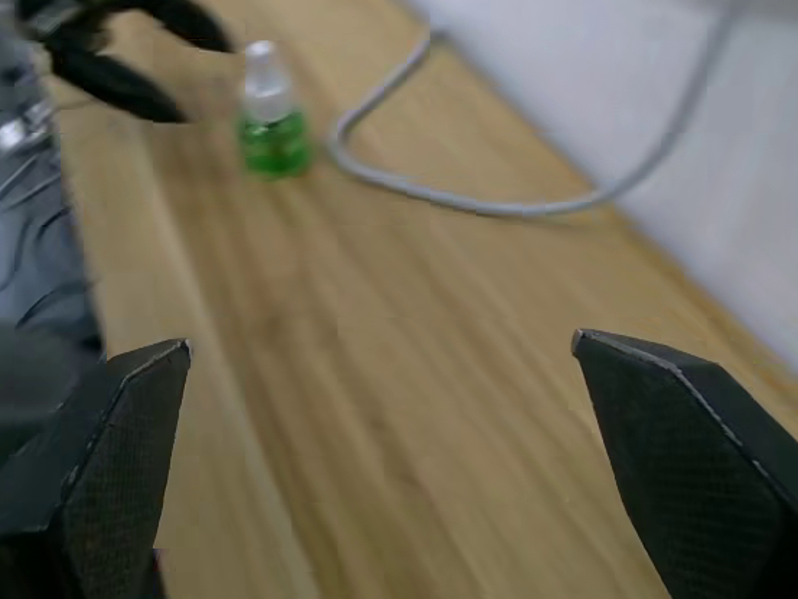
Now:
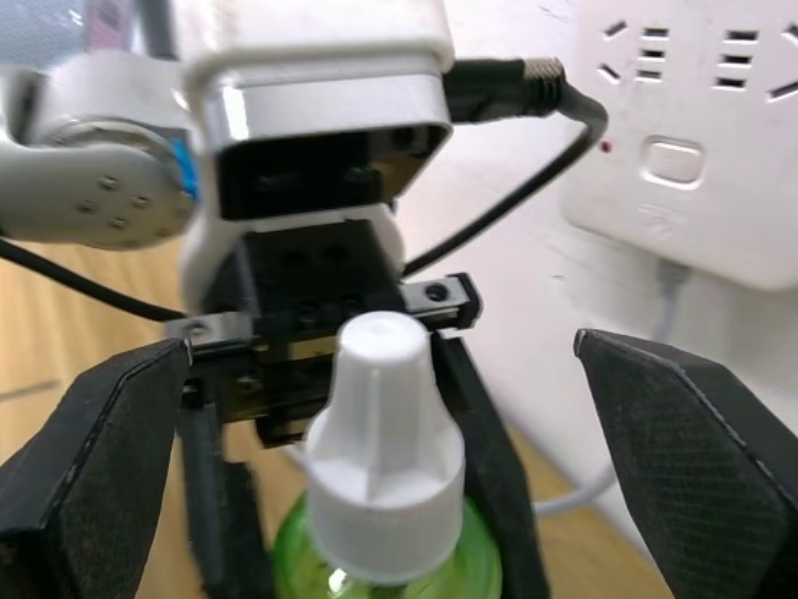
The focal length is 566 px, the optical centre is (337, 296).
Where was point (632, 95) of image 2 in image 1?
out of view
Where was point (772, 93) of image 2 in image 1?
out of view
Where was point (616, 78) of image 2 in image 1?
out of view
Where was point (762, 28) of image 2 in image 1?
out of view
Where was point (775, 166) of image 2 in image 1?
out of view
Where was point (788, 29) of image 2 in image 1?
out of view
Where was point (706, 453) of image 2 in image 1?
on the gripper
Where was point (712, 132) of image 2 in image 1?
out of view
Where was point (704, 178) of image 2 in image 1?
out of view
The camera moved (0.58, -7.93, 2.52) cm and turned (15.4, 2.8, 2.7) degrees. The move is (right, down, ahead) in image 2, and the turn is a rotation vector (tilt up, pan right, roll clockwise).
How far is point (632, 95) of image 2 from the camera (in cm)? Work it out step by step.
Same point in image 1: out of view, so can't triangulate
Depth ≈ 20.4 cm
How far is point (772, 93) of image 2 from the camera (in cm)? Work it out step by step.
Same point in image 1: out of view, so can't triangulate
Depth ≈ 16.9 cm
